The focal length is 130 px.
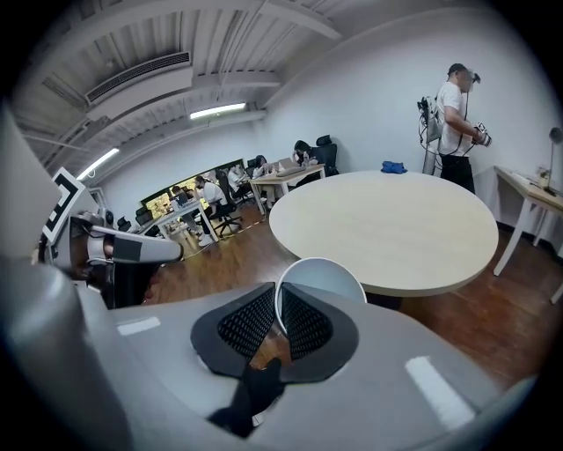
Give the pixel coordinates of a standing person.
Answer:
[456, 107]

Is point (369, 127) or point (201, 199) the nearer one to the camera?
point (369, 127)

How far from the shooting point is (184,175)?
2960 millimetres

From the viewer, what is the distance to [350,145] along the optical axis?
1761 millimetres

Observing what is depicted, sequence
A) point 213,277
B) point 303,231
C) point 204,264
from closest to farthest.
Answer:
1. point 303,231
2. point 213,277
3. point 204,264

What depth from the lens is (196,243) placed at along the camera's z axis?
216.9 cm

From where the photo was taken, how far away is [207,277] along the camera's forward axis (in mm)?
1319

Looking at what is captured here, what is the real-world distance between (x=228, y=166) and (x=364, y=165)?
3.427 metres

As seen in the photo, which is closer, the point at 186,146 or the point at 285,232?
the point at 285,232

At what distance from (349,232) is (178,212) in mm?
2191

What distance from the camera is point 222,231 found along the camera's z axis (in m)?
2.150

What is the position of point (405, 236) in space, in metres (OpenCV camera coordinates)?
(0.281, 0.037, 0.240)

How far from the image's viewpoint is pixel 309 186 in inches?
31.54

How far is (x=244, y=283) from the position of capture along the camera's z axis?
3.761 ft

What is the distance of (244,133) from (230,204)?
2630 millimetres

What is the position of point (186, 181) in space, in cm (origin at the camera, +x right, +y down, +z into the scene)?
(-262.0, -107.5, 304.5)

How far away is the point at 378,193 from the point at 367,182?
169mm

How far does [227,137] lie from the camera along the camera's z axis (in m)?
3.229
